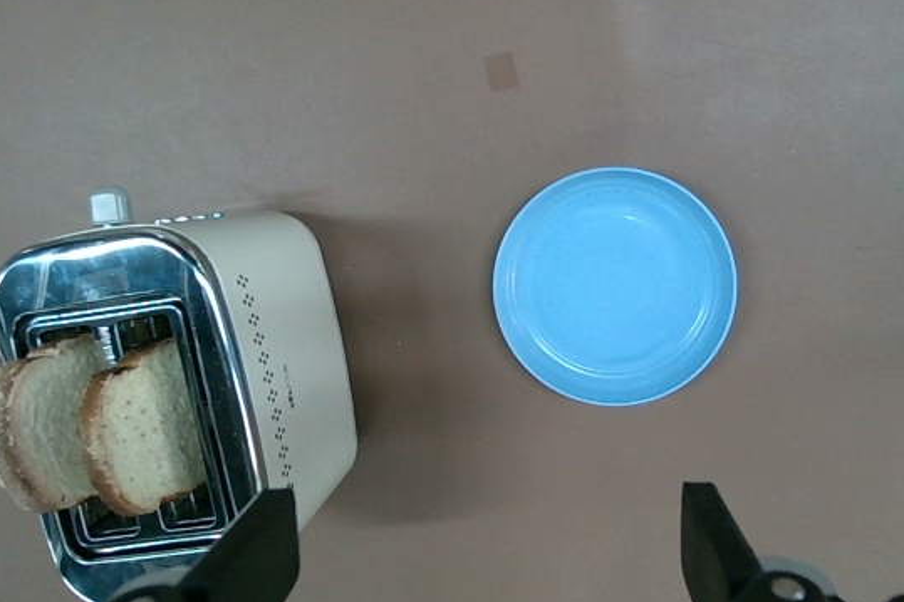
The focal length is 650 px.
1. How far laterally do the gripper fingers have to travel to be aligned with the toast slice located at 39,465?
Left by 0.282 m
2. How far is the toast slice located at 39,465 from me, looking through this camera?
About 0.379 m
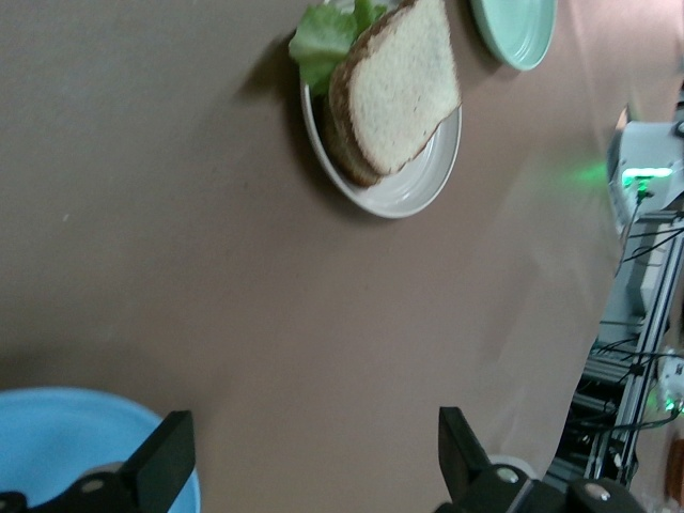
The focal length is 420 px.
3. How far laterally do the gripper fingers have to travel to be aligned with the toast slice located at 392,91?
Right by 0.046 m
4. How far is the lettuce located at 328,31 from me, looking through this camera?
About 0.283 m
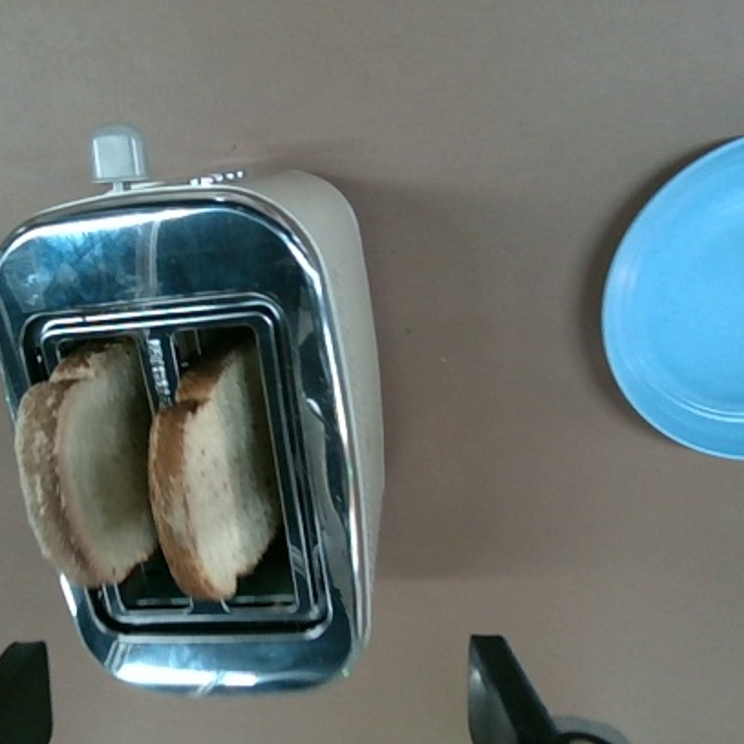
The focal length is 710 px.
5. How far laterally do the gripper fingers have to travel to be aligned with the toast slice located at 216,505?
Left by 0.026 m
6. How far is the toast slice located at 216,505 from me, looking through this camera?
About 0.279 m
